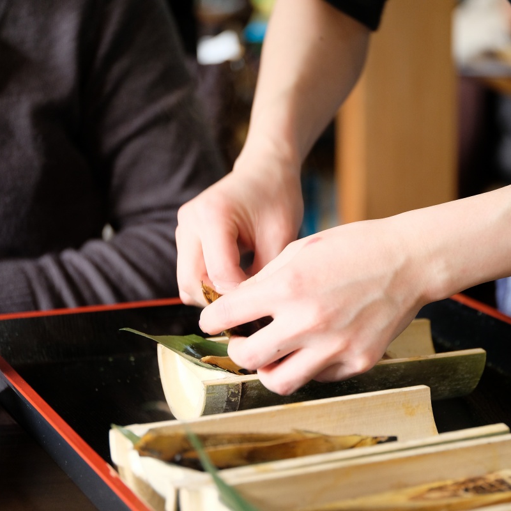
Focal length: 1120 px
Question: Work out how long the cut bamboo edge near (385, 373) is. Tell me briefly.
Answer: around 8.1 in

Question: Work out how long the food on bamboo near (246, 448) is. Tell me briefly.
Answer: around 5.4 in

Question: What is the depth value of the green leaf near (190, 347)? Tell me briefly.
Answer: Estimated at 28.9 in.

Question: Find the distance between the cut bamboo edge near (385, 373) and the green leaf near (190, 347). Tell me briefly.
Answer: Roughly 5.1 in.

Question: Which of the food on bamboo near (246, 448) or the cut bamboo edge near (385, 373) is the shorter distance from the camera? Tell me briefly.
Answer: The food on bamboo, I think.

